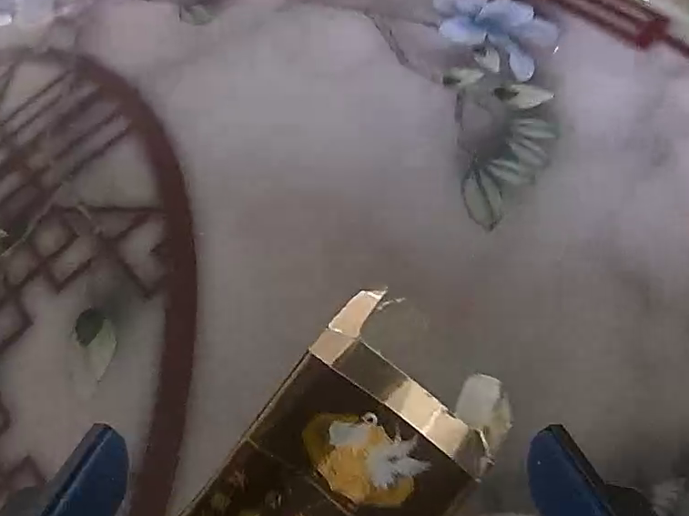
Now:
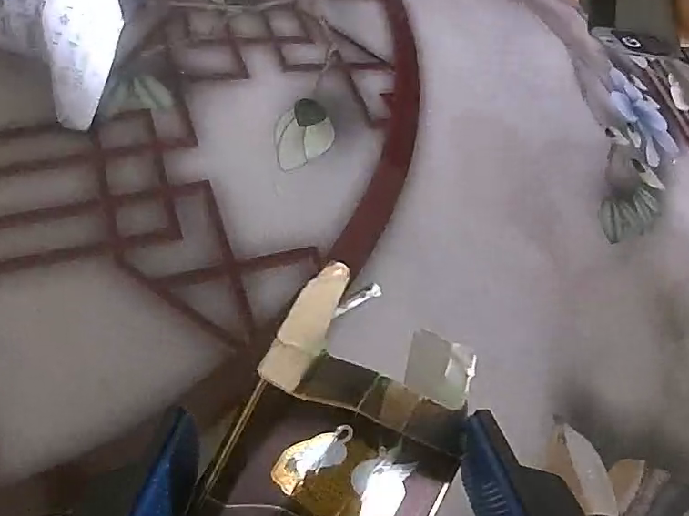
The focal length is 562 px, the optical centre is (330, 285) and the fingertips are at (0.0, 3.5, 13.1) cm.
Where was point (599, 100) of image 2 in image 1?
[426, 49]
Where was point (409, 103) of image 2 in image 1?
[184, 238]
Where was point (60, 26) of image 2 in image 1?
out of view
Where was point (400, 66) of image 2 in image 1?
[167, 202]
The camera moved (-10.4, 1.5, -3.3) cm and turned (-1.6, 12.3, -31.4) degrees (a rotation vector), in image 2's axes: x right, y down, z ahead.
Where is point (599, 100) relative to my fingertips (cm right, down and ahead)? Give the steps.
Same point in image 1: (426, 49)
Lens distortion: too large to triangulate
Estimated depth ≈ 27.3 cm
Right of the camera ≈ 14.9 cm
Down from the camera ≈ -10.2 cm
Offset = (right, down, depth) - fingertips = (14.9, -10.2, 27.3) - (0.0, 3.5, 13.1) = (14.9, -13.7, 14.2) cm
Between the fingers? no
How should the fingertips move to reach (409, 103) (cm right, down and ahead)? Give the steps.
Same point in image 1: (184, 238)
Lens distortion: small
Corrected for the turn = (184, 238) rotated by (1.6, -12.3, 31.4) degrees = (107, 110)
Disparity in x = 107 - 409 = -302 px
Pixels from centre = 107 - 330 = -223 px
Depth = (focal length × move right - pixels from centre × move ahead) / disparity = (562 × (-10.4) - (-223) × (-3.3)) / (-302) = (-5844.8 - 735.9) / (-302) = -6580.7 / (-302) = 21.8 cm
Right of the camera ≈ 3.2 cm
Down from the camera ≈ -7.4 cm
Offset = (right, down, depth) - fingertips = (3.2, -7.4, 21.8) - (0.0, 3.5, 13.1) = (3.2, -10.9, 8.7) cm
Between the fingers? no
